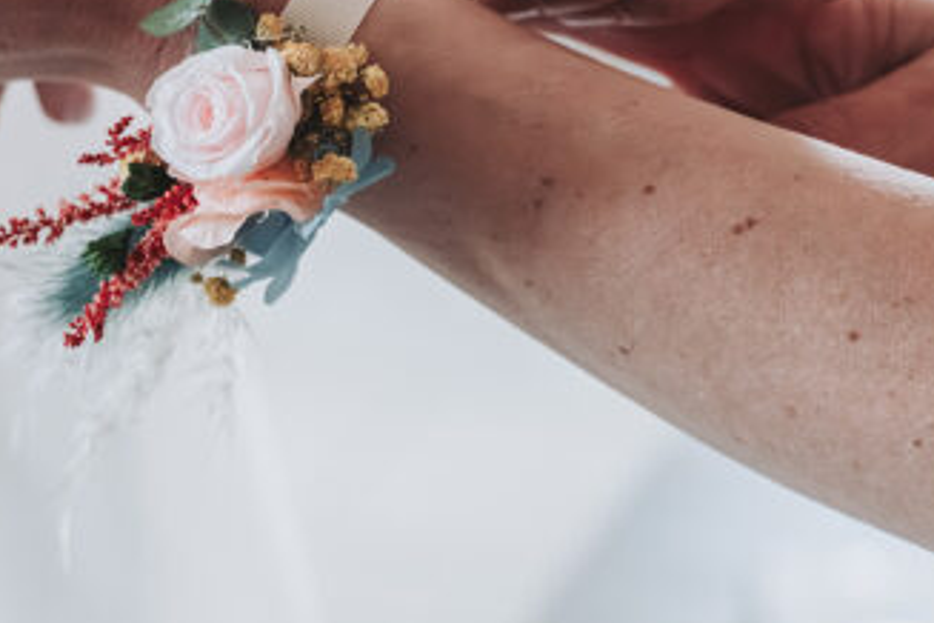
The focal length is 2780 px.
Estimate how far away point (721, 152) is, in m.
0.600
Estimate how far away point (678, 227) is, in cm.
59.0
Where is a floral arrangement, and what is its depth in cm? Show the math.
Pixel: (212, 172)
Edges: (41, 298), (367, 52)
Span in the image = √((367 - 41)² + (298 - 52)²) = 408 px
Real span ≈ 8.8 cm
Depth = focal length × real span / span in the image = 2780 × 8.8 / 408 = 60.0 cm
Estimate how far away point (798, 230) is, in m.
0.580
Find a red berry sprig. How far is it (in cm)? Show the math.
Pixel: (132, 264)
Edges: (72, 347), (189, 184)
Span in the image = √((189 - 72)² + (347 - 184)²) = 201 px
Real span ≈ 4.4 cm
Depth = focal length × real span / span in the image = 2780 × 4.4 / 201 = 60.9 cm
